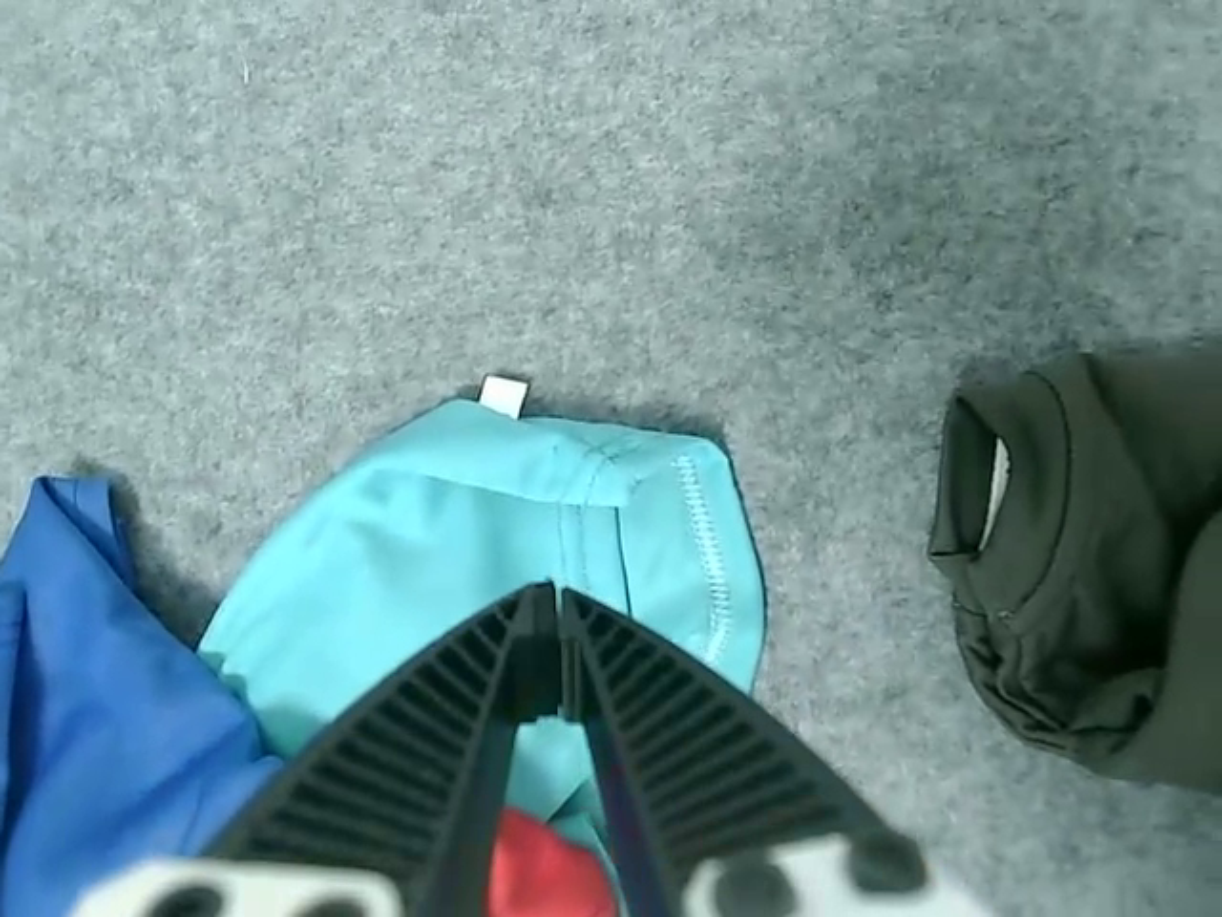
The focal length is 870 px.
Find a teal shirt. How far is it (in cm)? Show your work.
Pixel: (480, 554)
Edge pixels: (224, 600), (746, 523)
Size in pixels = sqrt((746 - 224)**2 + (600 - 523)**2) = 528 px
Physical size ~ 15.4 cm
Depth = focal length * physical size / size in pixels = 870 * 15.4 / 528 = 25.4 cm
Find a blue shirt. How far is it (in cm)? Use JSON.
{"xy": [77, 709], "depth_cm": 25.5}
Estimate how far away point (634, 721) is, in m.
0.100
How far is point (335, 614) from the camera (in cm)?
24.9
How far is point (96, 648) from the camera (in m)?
0.256
